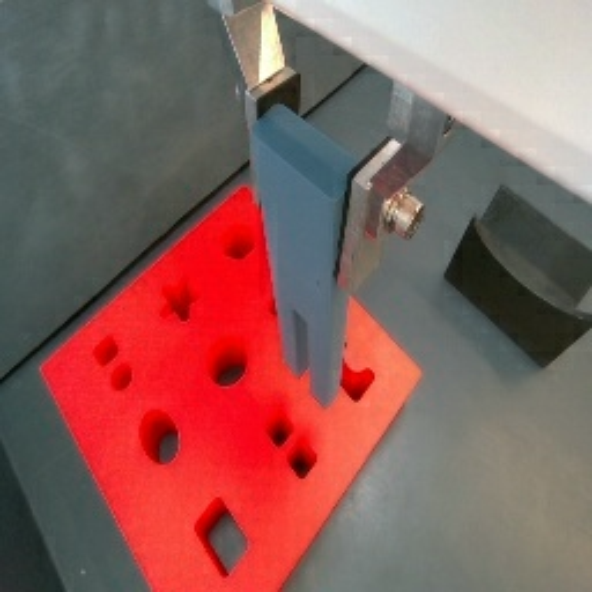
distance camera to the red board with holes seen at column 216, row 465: 27 cm
